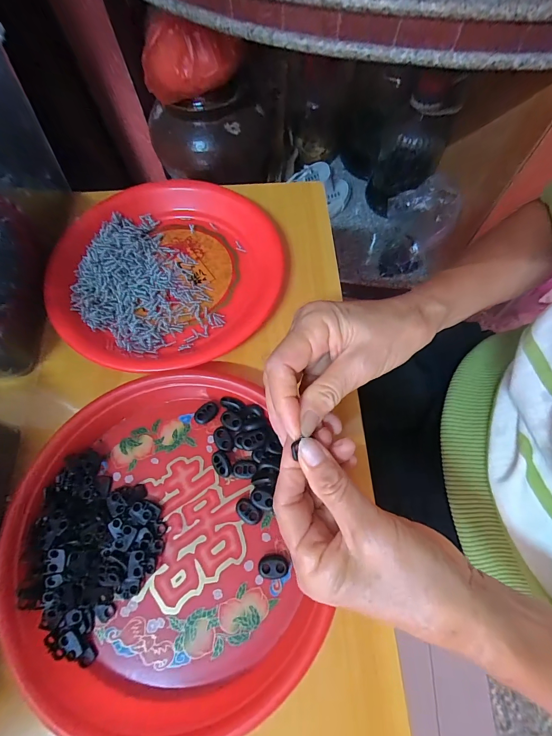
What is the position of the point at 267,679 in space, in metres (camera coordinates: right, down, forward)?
(-0.005, 0.200, 0.210)

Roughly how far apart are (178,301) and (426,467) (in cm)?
31.7

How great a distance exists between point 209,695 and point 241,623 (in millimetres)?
42

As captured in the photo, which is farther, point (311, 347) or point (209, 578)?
point (209, 578)

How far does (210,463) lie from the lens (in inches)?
10.87

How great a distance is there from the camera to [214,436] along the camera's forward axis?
0.278 meters

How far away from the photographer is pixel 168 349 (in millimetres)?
314

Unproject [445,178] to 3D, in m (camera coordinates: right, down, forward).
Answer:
(0.377, -0.423, 0.730)

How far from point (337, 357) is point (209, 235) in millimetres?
245

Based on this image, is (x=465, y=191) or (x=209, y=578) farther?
(x=465, y=191)

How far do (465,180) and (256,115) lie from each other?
51.6 centimetres

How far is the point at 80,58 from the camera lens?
69.3 cm

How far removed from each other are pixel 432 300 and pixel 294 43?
476mm

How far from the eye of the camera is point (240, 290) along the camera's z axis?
1.108 feet

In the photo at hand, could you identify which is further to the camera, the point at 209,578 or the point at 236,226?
the point at 236,226

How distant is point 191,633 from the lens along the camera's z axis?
0.764ft

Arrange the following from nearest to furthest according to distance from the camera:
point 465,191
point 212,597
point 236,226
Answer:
point 212,597 → point 236,226 → point 465,191

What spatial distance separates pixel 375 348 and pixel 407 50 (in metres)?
0.483

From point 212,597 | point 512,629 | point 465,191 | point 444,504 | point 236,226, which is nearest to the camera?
point 512,629

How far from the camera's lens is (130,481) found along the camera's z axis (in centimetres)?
27.0

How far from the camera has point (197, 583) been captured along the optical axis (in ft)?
0.798

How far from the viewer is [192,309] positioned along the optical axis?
1.083 ft

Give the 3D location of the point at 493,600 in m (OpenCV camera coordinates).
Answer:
(0.112, 0.120, 0.169)
